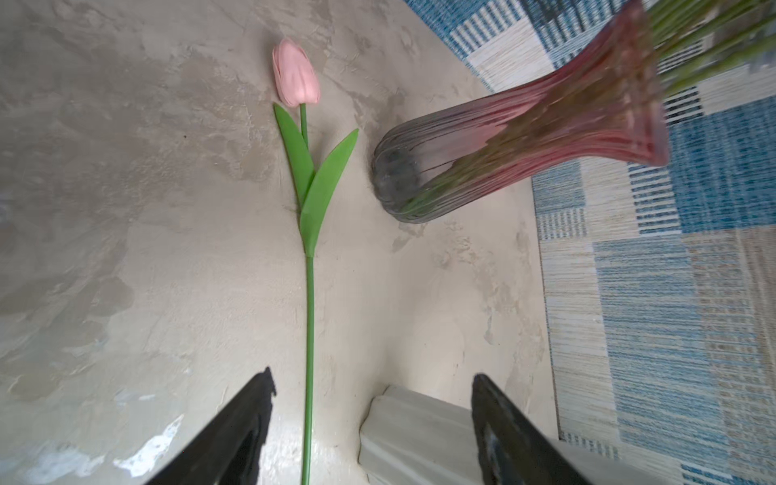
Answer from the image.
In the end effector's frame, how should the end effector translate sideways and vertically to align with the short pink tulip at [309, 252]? Left by 2.2 inches, then down by 1.0 inches.
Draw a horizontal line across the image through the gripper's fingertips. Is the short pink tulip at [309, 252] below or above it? Above.
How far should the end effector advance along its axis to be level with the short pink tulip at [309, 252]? 5.3 inches.
